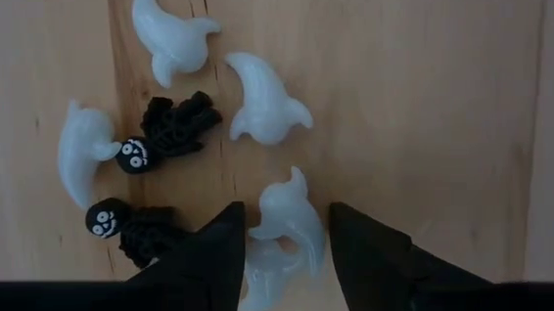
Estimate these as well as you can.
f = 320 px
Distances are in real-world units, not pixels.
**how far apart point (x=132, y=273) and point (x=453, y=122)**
12.2 cm

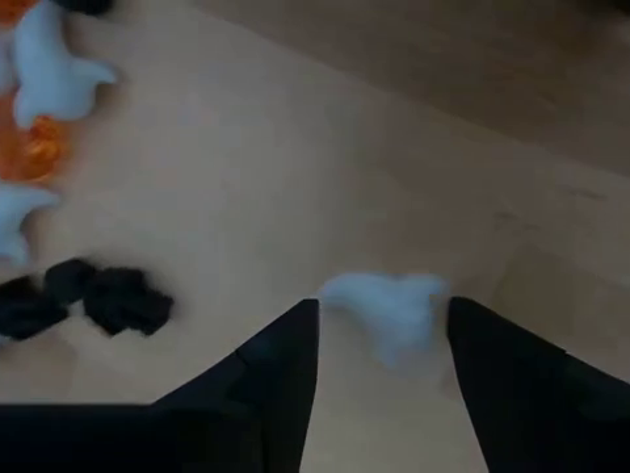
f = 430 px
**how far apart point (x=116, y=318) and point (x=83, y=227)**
2.9 cm

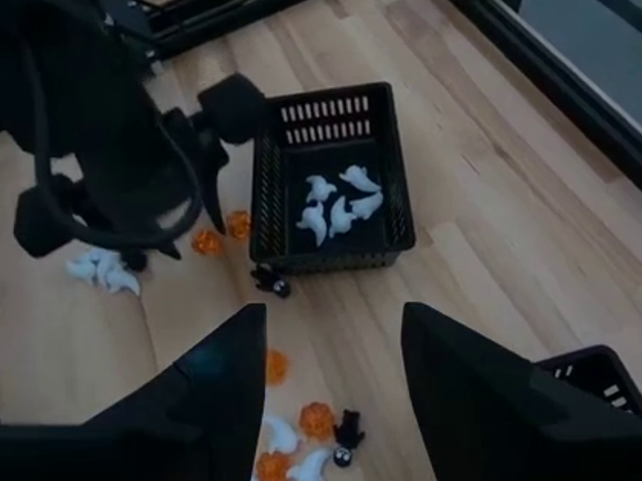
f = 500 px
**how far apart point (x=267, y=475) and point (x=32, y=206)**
22.8 cm

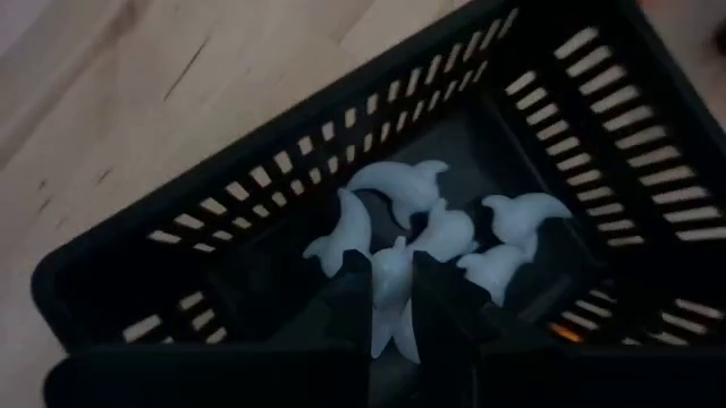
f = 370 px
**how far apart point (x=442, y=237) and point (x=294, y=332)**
7.6 cm

